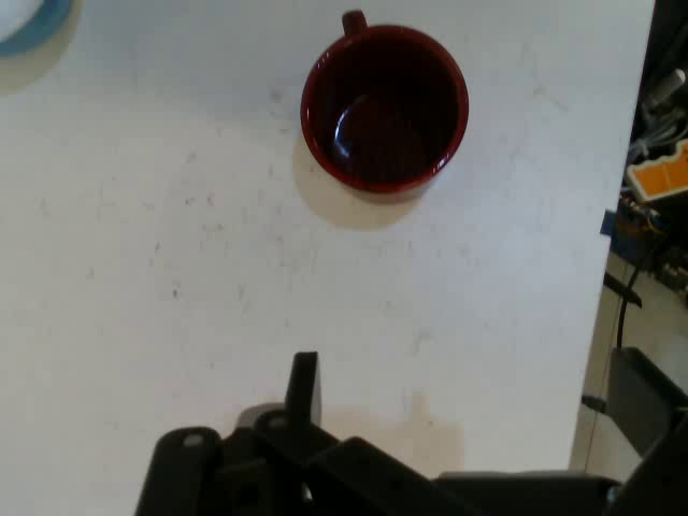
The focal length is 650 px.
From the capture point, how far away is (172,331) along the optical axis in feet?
1.59

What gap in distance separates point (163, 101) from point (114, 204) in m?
0.09

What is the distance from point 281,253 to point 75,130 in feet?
0.61

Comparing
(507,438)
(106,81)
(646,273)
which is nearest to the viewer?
(507,438)

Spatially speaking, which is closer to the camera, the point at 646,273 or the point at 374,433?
the point at 374,433

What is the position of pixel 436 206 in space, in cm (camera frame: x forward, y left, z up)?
(47.1, -6.7, 3.7)

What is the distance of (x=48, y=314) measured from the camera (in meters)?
0.49

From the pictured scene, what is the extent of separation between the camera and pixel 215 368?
1.576ft

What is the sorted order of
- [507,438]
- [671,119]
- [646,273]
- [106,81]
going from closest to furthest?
[507,438]
[106,81]
[671,119]
[646,273]

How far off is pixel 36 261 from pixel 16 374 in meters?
0.09

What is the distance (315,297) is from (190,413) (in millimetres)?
126

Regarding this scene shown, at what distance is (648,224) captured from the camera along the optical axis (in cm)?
92.0

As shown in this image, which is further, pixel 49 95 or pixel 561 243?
pixel 49 95

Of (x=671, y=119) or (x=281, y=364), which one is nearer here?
(x=281, y=364)

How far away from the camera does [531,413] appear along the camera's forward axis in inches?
18.12

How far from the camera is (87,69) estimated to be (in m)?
0.50

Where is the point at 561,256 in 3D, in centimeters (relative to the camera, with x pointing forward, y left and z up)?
(46.3, -15.4, 0.1)

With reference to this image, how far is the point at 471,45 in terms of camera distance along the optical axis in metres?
0.47

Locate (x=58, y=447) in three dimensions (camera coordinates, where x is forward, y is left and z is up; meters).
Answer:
(0.489, 0.213, -0.142)

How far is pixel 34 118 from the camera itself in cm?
50.4

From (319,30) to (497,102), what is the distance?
14.1 centimetres

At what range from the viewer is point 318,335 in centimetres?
47.5

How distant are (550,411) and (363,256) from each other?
17.1cm
